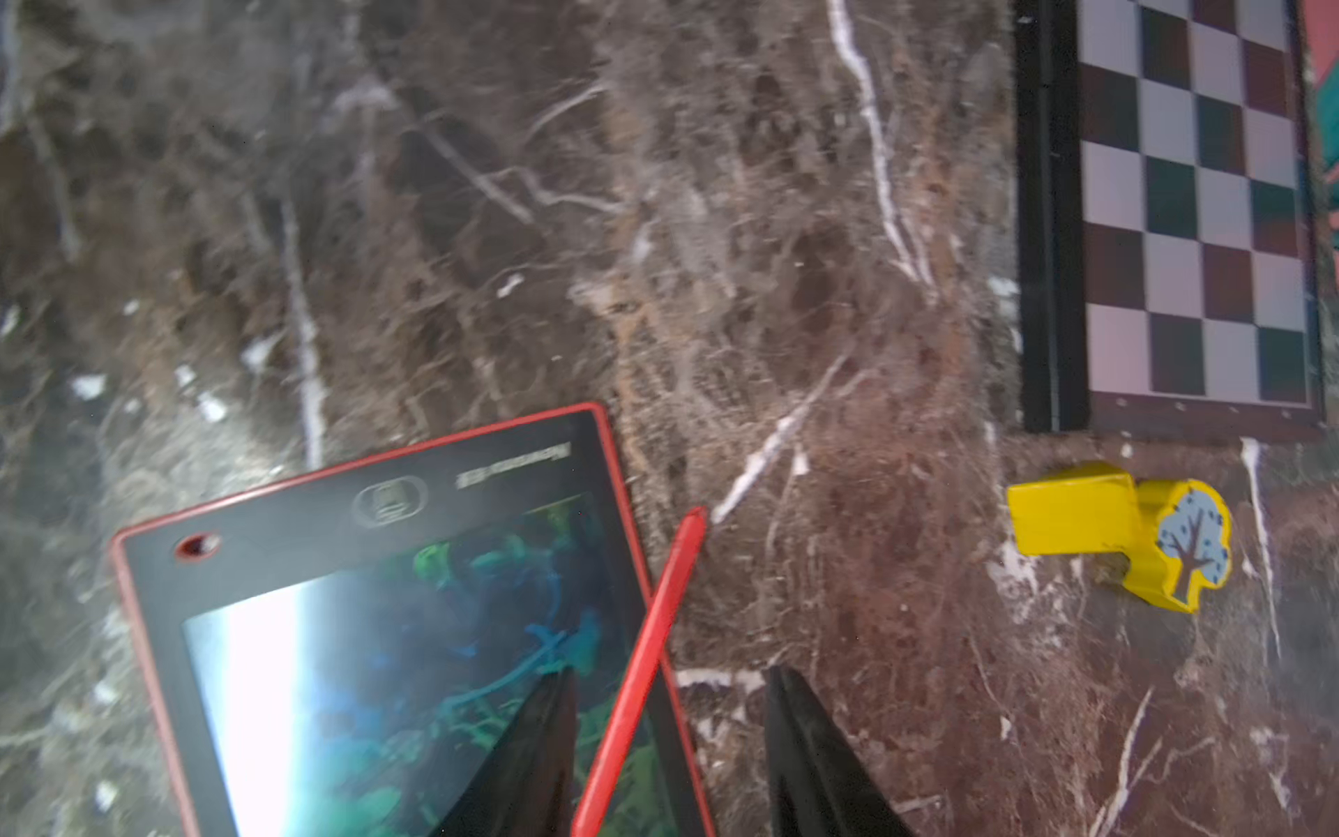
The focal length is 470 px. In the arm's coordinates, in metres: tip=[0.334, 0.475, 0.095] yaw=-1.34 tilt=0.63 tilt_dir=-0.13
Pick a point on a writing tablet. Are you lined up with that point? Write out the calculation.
Writing tablet: pixel (356, 608)
Going straight down, the gripper lands at: (613, 607)
Error right in the image: about -0.080 m
Error up in the image: about 0.003 m
Image right, in the arm's axes = (cos(yaw), sin(yaw)) = (cos(-1.34), sin(-1.34)) = (0.229, -0.973)
Image up, in the arm's axes = (-sin(yaw), cos(yaw)) = (0.973, 0.229)
Move = error right * image right + error up * image up = -0.080 * (0.229, -0.973) + 0.003 * (0.973, 0.229) = (-0.015, 0.079) m
Target = tip + move = (0.334, 0.475) + (-0.015, 0.079) = (0.319, 0.554) m
Distance to move = sqrt((-0.015)^2 + 0.079^2) = 0.080 m
Lined up (within 0.02 m)? 0.080 >= 0.02, so no
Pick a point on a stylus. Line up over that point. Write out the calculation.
Stylus: pixel (644, 664)
Going straight down, the gripper lands at: (613, 607)
Error right in the image: about 0.012 m
Error up in the image: about -0.018 m
Image right, in the arm's axes = (cos(yaw), sin(yaw)) = (cos(-1.34), sin(-1.34)) = (0.229, -0.973)
Image up, in the arm's axes = (-sin(yaw), cos(yaw)) = (0.973, 0.229)
Move = error right * image right + error up * image up = 0.012 * (0.229, -0.973) + (-0.018) * (0.973, 0.229) = (-0.015, -0.016) m
Target = tip + move = (0.334, 0.475) + (-0.015, -0.016) = (0.319, 0.459) m
Distance to move = sqrt((-0.015)^2 + (-0.016)^2) = 0.022 m
Lined up to begin with (within 0.02 m)? 0.022 >= 0.02, so no
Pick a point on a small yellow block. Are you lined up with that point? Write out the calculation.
Small yellow block: pixel (1085, 510)
Going straight down, the gripper lands at: (613, 607)
Error right in the image: about 0.196 m
Error up in the image: about 0.033 m
Image right, in the arm's axes = (cos(yaw), sin(yaw)) = (cos(-1.34), sin(-1.34)) = (0.229, -0.973)
Image up, in the arm's axes = (-sin(yaw), cos(yaw)) = (0.973, 0.229)
Move = error right * image right + error up * image up = 0.196 * (0.229, -0.973) + 0.033 * (0.973, 0.229) = (0.077, -0.183) m
Target = tip + move = (0.334, 0.475) + (0.077, -0.183) = (0.411, 0.292) m
Distance to move = sqrt(0.077^2 + (-0.183)^2) = 0.199 m
Lined up (within 0.02 m)? 0.199 >= 0.02, so no
